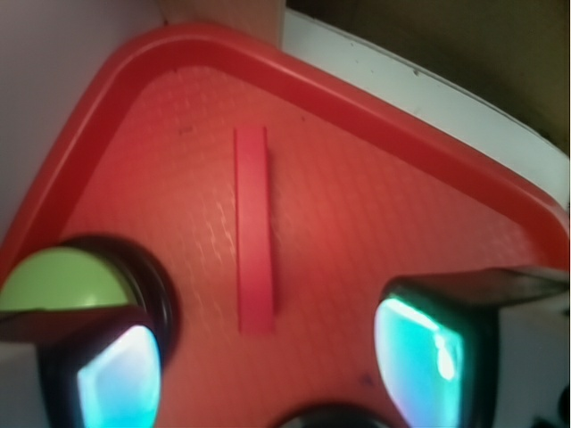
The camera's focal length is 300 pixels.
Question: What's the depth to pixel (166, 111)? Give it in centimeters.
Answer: 16.3 cm

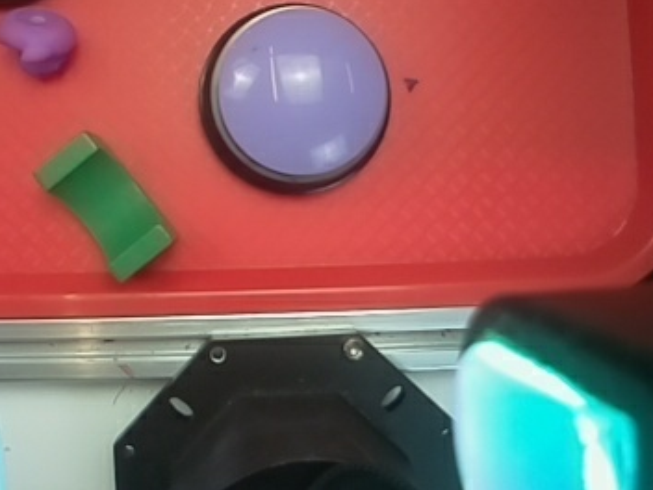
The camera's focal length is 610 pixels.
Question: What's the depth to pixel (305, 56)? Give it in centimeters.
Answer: 25.6 cm

